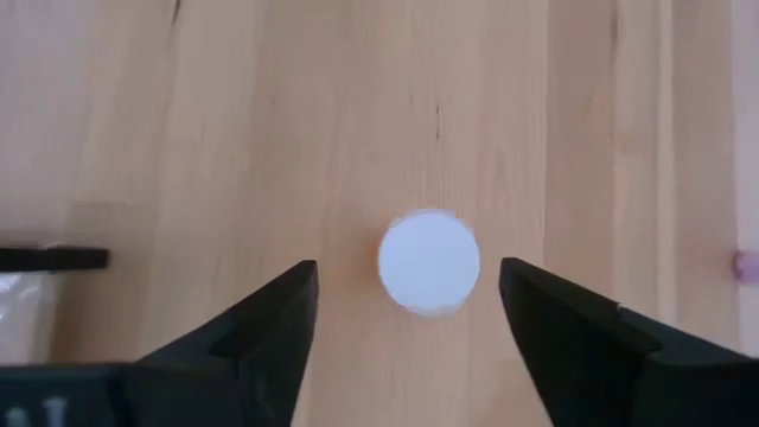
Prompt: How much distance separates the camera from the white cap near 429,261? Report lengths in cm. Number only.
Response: 17.0

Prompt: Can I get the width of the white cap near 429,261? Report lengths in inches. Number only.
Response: 1.8

